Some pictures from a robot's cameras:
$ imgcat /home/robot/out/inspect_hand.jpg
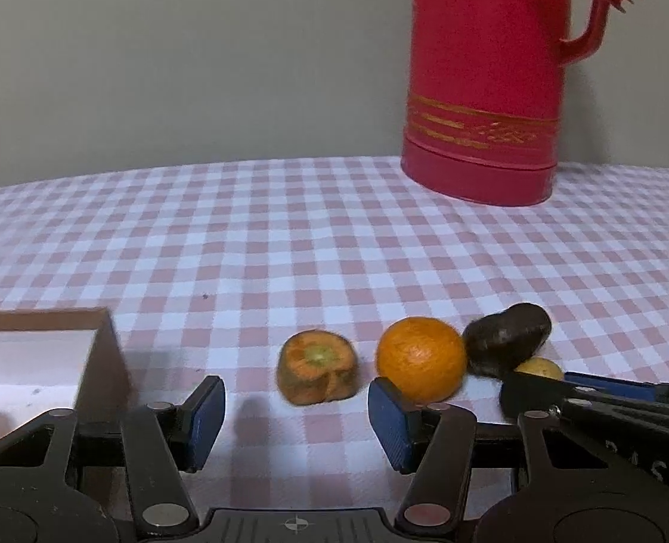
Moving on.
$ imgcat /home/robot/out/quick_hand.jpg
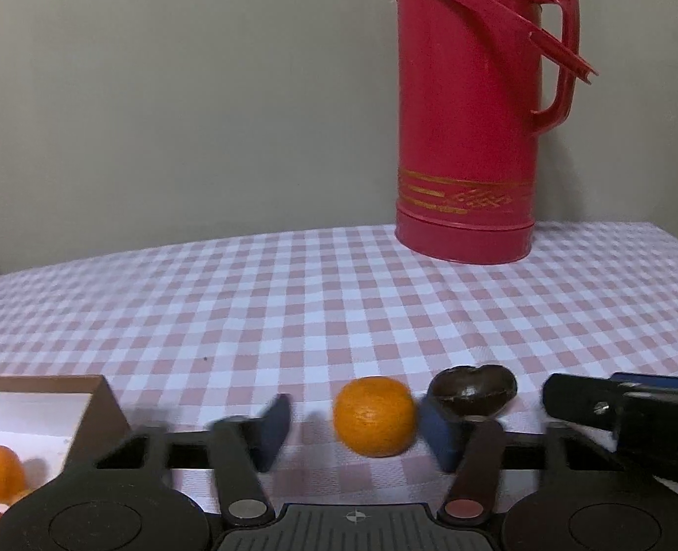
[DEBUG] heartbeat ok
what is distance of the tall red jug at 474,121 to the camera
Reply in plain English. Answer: The distance between the lens and the tall red jug at 474,121 is 27.8 centimetres.
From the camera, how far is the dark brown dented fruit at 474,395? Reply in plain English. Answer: Along the camera's viewing axis, the dark brown dented fruit at 474,395 is 14.7 centimetres out.
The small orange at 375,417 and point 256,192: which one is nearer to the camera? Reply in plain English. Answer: Comparing the small orange at 375,417 and point 256,192, the smaller distance from the camera belongs to the small orange at 375,417.
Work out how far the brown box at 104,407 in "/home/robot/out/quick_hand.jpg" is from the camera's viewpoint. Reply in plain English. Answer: From the lens, the brown box at 104,407 in "/home/robot/out/quick_hand.jpg" is about 13.7 centimetres away.
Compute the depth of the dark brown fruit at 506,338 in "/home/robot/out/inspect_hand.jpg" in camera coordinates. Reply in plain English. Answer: The photo places the dark brown fruit at 506,338 in "/home/robot/out/inspect_hand.jpg" at a depth of 17.4 centimetres.
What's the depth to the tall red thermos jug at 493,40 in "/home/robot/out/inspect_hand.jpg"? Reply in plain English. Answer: The camera depth at the tall red thermos jug at 493,40 in "/home/robot/out/inspect_hand.jpg" is 29.0 centimetres.
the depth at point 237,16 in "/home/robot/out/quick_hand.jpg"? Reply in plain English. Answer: Seen from the camera, point 237,16 in "/home/robot/out/quick_hand.jpg" lies at a depth of 34.1 centimetres.
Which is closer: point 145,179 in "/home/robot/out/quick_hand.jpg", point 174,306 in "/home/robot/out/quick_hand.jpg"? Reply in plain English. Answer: From the camera's viewpoint, the closer of point 145,179 in "/home/robot/out/quick_hand.jpg" and point 174,306 in "/home/robot/out/quick_hand.jpg" is point 174,306 in "/home/robot/out/quick_hand.jpg".
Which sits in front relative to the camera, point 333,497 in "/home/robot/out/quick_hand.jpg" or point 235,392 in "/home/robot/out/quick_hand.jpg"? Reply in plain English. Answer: In the comparison between point 333,497 in "/home/robot/out/quick_hand.jpg" and point 235,392 in "/home/robot/out/quick_hand.jpg", the closer to the camera is point 333,497 in "/home/robot/out/quick_hand.jpg".
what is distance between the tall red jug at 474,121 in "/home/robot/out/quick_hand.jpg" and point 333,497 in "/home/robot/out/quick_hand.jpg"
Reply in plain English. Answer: Measured in 3D, the distance from the tall red jug at 474,121 in "/home/robot/out/quick_hand.jpg" to point 333,497 in "/home/robot/out/quick_hand.jpg" is 29.1 centimetres.
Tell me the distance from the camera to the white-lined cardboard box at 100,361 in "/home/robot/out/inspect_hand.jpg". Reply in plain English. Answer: The distance between the lens and the white-lined cardboard box at 100,361 in "/home/robot/out/inspect_hand.jpg" is 14.6 centimetres.
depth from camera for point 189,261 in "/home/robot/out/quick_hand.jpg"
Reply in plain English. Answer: From the lens, point 189,261 in "/home/robot/out/quick_hand.jpg" is about 36.5 centimetres away.
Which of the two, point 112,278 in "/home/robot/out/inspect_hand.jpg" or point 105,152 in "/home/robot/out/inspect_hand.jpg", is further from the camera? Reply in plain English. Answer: Between point 112,278 in "/home/robot/out/inspect_hand.jpg" and point 105,152 in "/home/robot/out/inspect_hand.jpg", the one lying at greater depth is point 105,152 in "/home/robot/out/inspect_hand.jpg".
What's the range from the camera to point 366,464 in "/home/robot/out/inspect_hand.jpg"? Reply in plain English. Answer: The camera sees point 366,464 in "/home/robot/out/inspect_hand.jpg" at a depth of 15.9 centimetres.
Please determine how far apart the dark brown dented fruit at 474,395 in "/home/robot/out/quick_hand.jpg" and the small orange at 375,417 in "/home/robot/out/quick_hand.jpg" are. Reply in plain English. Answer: In the real scene, the dark brown dented fruit at 474,395 in "/home/robot/out/quick_hand.jpg" and the small orange at 375,417 in "/home/robot/out/quick_hand.jpg" are separated by 4.6 centimetres, point to point.
